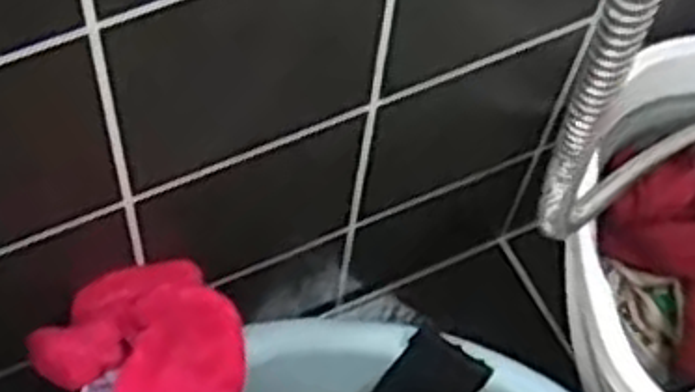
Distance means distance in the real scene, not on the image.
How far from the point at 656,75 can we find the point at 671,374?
20.6 centimetres

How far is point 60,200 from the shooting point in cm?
58.0

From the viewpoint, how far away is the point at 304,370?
69.5 cm

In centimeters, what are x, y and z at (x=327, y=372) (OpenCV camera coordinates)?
(-1.3, 10.9, 69.4)

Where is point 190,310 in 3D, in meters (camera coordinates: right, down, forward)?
(-0.090, 0.066, 0.639)

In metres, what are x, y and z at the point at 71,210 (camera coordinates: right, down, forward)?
(-0.145, 0.007, 0.586)

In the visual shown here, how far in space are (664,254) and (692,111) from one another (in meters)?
0.096

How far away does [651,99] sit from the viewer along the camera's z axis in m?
0.758

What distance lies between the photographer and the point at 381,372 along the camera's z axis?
688 mm

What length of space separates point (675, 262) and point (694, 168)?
63mm

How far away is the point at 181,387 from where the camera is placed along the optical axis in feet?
1.998

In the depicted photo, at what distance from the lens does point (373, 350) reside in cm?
68.3

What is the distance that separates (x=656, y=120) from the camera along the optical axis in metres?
0.763

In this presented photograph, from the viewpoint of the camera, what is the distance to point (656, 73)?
752mm

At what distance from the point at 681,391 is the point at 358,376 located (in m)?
0.246

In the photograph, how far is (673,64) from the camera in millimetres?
752
